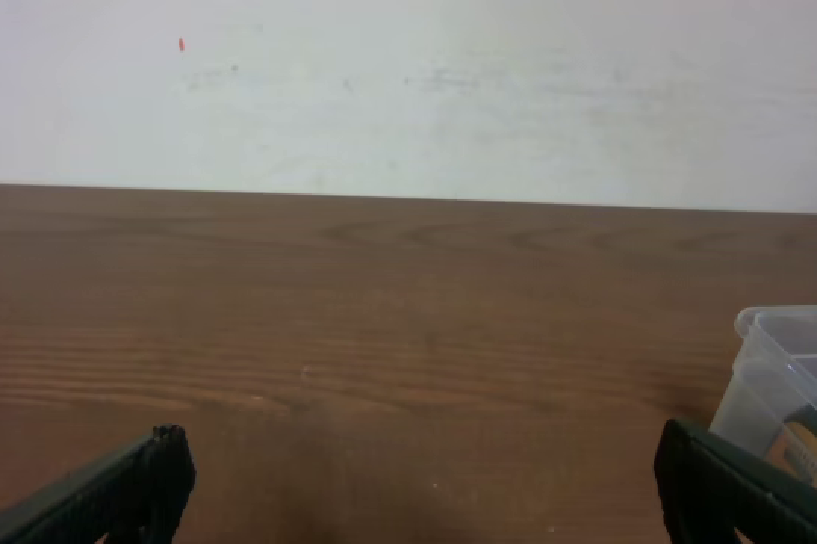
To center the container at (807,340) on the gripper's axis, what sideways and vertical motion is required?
Right 22.6 centimetres, then down 8.5 centimetres
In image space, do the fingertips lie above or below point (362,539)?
Above
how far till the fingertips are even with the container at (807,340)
16.2 centimetres
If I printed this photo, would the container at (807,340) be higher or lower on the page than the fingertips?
Higher
